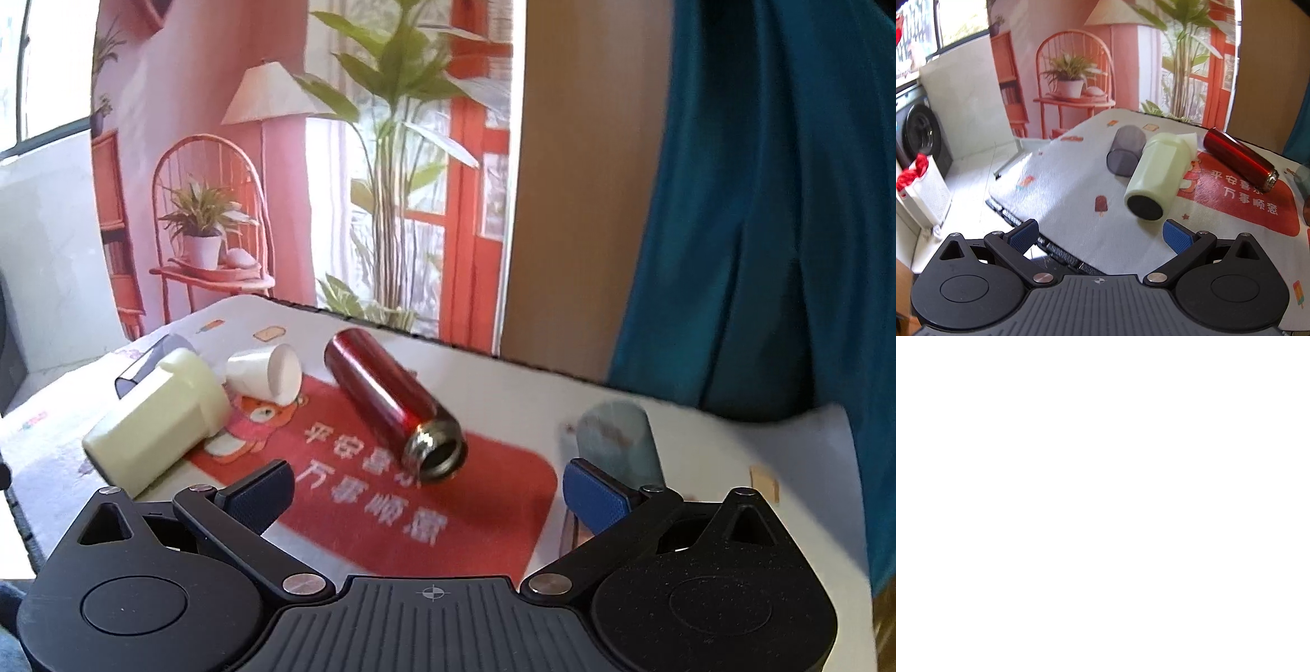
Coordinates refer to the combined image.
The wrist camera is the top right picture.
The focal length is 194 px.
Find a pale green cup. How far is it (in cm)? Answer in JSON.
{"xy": [1157, 176], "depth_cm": 27.0}
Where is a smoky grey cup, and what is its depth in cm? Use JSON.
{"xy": [1125, 151], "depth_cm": 34.3}
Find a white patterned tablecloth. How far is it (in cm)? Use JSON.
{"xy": [1077, 186], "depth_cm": 37.1}
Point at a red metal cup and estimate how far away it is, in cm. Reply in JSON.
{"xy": [1240, 159], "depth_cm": 33.9}
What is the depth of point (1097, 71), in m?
0.759
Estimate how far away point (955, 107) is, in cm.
123.7
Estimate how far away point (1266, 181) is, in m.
0.283
